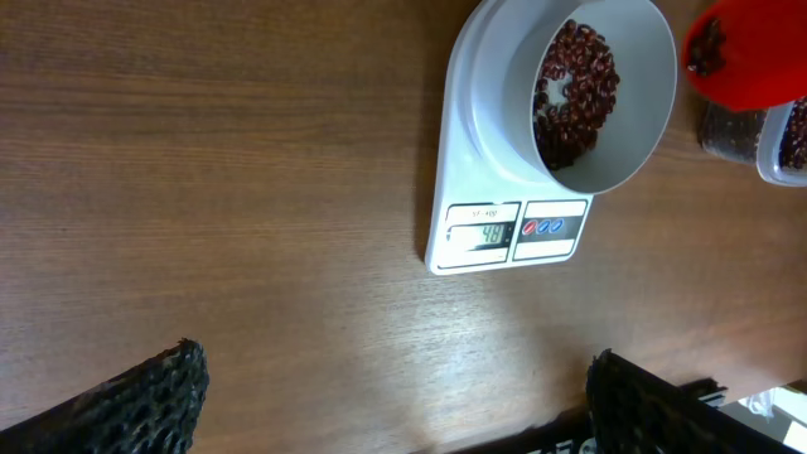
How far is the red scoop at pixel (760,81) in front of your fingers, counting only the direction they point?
approx. 5.1 inches

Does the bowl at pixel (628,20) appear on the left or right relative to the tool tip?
right

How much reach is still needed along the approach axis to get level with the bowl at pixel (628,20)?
approx. 8.6 inches

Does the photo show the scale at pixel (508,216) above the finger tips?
yes

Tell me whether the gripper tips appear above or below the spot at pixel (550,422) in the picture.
above

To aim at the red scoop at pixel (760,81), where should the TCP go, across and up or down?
right: 6.6 inches, up: 2.0 inches

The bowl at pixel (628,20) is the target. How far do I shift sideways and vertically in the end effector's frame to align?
right: 5.6 inches, up: 3.0 inches

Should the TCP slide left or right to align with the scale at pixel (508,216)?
right

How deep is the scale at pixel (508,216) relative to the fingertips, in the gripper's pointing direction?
approx. 9.0 inches

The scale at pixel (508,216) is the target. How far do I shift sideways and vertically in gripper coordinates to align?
right: 3.3 inches, down: 2.6 inches

